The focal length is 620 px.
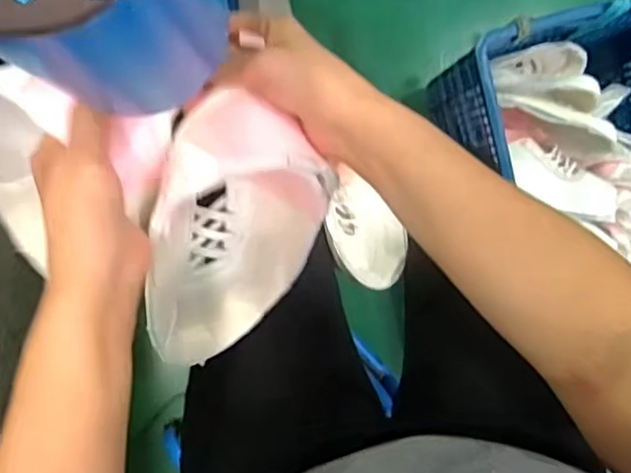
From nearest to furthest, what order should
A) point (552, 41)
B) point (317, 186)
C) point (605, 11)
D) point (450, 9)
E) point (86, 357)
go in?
point (86, 357)
point (317, 186)
point (605, 11)
point (552, 41)
point (450, 9)

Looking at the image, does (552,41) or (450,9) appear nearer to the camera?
(552,41)

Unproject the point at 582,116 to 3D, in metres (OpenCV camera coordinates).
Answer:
(0.393, -0.177, 0.909)

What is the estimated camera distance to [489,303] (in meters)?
0.37

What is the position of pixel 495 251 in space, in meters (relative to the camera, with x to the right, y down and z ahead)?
(0.102, 0.009, 0.349)

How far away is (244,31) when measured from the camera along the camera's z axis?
37.6 cm

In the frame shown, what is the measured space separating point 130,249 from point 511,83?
752mm

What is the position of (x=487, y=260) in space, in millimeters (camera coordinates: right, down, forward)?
(98, 13, 354)

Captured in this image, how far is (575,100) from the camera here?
90.3 cm

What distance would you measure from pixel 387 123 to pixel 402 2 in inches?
32.77

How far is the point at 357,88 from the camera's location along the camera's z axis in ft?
1.18

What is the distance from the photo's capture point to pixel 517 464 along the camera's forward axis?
0.28 meters

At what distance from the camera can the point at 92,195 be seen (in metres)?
0.32

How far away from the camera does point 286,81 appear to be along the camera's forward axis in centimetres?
36.5

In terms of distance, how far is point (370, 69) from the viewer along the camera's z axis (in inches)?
44.91

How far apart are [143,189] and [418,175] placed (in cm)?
16.3

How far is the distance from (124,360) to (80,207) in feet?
0.30

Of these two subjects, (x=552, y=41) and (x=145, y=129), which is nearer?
(x=145, y=129)

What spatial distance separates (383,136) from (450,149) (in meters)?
0.04

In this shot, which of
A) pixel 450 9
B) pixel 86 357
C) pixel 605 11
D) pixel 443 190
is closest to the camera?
pixel 86 357

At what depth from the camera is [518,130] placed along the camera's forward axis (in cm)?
96.1

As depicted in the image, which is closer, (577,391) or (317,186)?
(577,391)

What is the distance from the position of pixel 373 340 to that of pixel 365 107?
0.77 m
